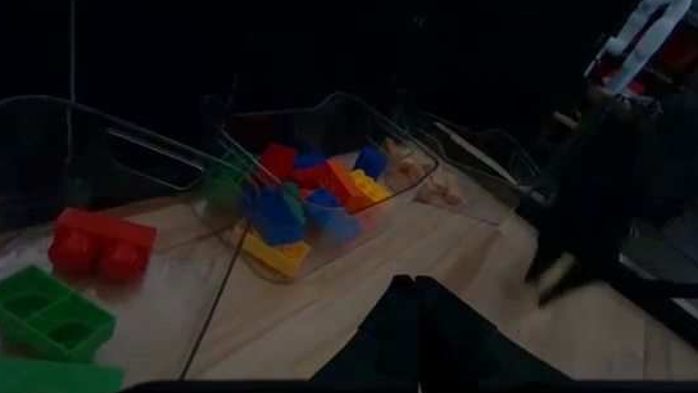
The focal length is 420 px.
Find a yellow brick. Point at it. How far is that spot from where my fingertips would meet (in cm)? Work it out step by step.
Where the fingertips would meet: at (417, 299), depth ≈ 11.0 cm
Yellow brick: at (371, 189), depth ≈ 52.0 cm
Forward = object depth - fingertip depth = 52.0 - 11.0 = 41.0 cm
Right of the fingertips ≈ -2.0 cm
Down from the fingertips ≈ -6.6 cm
Straight-line distance = sqrt(forward^2 + right^2 + down^2) = sqrt(41.0^2 + (-2.0)^2 + (-6.6)^2) = 41.6 cm
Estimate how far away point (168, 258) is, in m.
0.37
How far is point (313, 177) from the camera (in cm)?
51.0
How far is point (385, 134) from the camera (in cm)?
60.0
